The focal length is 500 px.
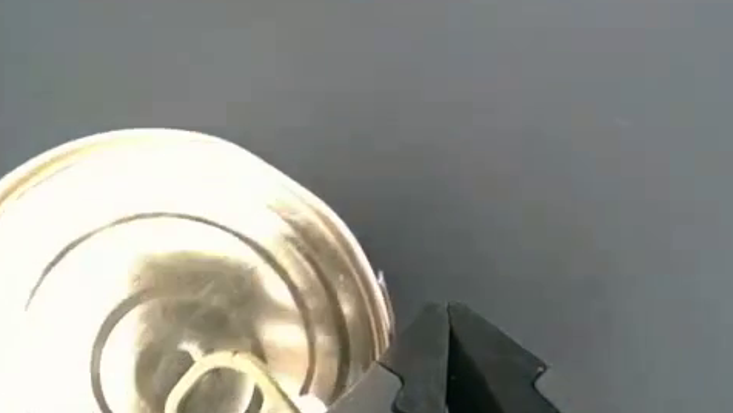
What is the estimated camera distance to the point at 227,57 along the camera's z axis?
133mm

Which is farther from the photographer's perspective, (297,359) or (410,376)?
(297,359)

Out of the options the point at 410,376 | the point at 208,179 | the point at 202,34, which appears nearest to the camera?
the point at 410,376

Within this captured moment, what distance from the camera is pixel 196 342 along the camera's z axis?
0.116 m

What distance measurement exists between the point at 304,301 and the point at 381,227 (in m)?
0.030

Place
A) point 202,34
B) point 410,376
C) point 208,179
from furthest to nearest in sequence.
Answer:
point 202,34 → point 208,179 → point 410,376

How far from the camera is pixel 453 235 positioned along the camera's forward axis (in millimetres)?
130

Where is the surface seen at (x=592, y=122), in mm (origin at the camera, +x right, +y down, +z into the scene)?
(59, -22, 128)

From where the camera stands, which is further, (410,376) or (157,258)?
(157,258)

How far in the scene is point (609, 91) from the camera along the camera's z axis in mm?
128

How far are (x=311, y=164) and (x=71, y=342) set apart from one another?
6.9 centimetres

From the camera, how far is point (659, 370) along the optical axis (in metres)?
0.128

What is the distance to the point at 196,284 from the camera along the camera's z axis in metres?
0.115

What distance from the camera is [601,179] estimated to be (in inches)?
5.05

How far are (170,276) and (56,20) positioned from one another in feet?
0.245

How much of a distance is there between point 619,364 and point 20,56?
0.176 meters

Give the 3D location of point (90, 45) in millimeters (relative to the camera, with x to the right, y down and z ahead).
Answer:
(-70, -41, 135)

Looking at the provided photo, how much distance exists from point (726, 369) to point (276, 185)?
12.8cm

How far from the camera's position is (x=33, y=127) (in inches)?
5.34

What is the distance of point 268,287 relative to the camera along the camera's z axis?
0.376ft

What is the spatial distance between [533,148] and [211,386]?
0.321ft

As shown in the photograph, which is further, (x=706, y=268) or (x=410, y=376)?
(x=706, y=268)

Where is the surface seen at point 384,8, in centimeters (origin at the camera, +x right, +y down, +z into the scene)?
(0.5, -5.1, 13.1)
